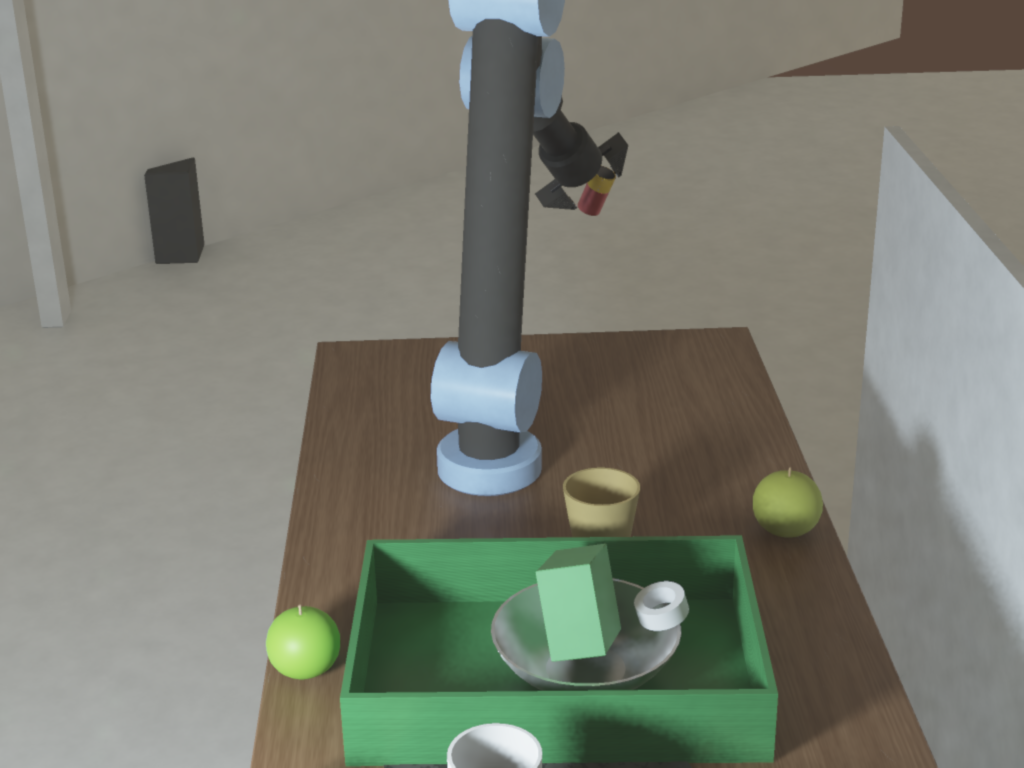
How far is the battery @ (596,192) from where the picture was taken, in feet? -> Approximately 7.0 feet.
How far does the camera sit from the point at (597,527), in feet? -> Approximately 5.5 feet.
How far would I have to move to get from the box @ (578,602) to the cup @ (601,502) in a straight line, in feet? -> Approximately 0.9 feet.
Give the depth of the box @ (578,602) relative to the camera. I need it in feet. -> Approximately 4.8 feet.
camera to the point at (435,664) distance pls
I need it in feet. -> Approximately 5.1 feet.
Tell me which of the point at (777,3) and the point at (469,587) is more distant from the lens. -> The point at (777,3).
